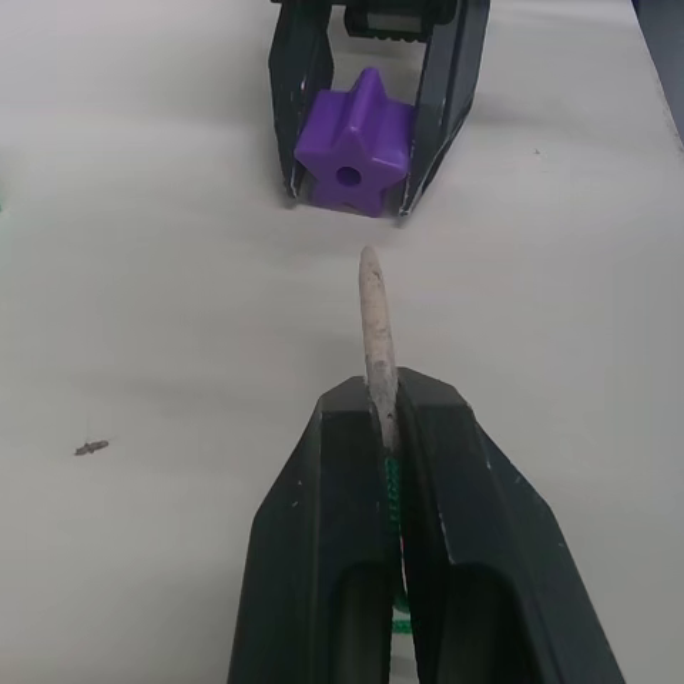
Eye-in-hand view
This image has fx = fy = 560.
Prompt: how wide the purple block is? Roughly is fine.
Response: My estimate is 31 mm.

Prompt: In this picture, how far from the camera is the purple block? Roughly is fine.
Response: 152 mm, roughly.

